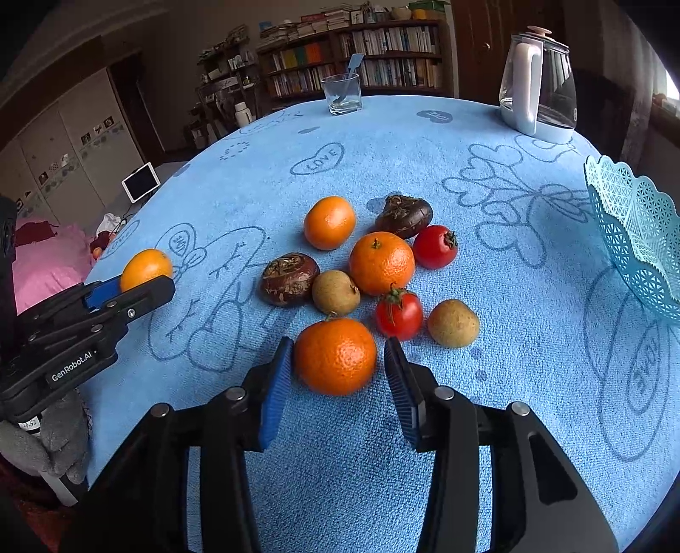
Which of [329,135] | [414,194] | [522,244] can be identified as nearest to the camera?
[522,244]

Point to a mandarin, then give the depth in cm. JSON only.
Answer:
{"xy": [335, 355], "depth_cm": 10.5}

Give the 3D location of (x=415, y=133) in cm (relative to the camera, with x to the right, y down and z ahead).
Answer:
(10.8, -19.9, 30.8)

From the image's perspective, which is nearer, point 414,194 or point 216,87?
point 414,194

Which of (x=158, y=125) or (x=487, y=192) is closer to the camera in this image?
(x=487, y=192)

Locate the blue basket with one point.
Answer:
(638, 238)

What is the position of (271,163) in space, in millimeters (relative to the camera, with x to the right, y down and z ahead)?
(-87, -154, 318)

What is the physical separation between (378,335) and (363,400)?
0.04m

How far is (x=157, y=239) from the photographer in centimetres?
25.6

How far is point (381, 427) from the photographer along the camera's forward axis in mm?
108

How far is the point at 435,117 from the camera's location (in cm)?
35.4

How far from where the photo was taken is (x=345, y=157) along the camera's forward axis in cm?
29.0

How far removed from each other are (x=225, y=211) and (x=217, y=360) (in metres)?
0.18

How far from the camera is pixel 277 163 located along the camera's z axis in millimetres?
314

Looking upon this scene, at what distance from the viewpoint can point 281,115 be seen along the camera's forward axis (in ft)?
1.62

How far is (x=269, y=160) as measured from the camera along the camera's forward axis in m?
0.33

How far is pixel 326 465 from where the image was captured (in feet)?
0.32

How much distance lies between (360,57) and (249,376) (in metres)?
0.48

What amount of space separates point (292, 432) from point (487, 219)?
20.5cm
